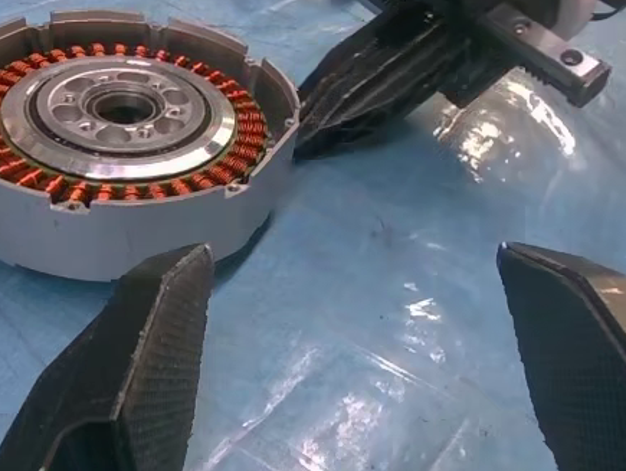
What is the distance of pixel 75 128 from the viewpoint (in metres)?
0.137

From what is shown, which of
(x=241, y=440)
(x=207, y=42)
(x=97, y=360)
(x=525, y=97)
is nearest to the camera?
(x=97, y=360)

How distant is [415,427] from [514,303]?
41 millimetres

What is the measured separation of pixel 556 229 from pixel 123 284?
15.3 centimetres

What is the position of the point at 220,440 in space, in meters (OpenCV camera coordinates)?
(-0.019, 0.042, 0.117)

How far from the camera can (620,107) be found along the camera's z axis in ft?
0.867

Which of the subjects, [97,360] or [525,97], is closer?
[97,360]

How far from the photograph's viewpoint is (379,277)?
15.8cm

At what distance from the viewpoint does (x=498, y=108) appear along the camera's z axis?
0.244 meters

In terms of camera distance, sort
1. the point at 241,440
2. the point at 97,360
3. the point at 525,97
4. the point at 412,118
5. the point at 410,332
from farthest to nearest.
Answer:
the point at 525,97, the point at 412,118, the point at 410,332, the point at 241,440, the point at 97,360

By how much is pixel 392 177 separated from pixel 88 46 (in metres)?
0.105

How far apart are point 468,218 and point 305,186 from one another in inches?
2.10

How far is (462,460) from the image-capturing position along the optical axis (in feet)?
0.405

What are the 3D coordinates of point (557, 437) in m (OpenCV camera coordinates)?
(0.037, 0.030, 0.085)

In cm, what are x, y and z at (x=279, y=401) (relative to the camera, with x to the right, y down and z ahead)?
(-0.7, 3.7, 12.6)

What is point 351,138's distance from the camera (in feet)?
0.637

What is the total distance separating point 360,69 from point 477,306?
0.085 meters

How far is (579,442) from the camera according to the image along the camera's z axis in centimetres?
7.7

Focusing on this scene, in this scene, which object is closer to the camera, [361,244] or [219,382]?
[219,382]

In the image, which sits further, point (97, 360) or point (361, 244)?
point (361, 244)

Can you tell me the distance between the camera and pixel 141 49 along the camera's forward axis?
172 mm

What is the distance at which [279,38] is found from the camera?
25.2cm

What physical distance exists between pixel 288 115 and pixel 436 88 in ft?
0.214
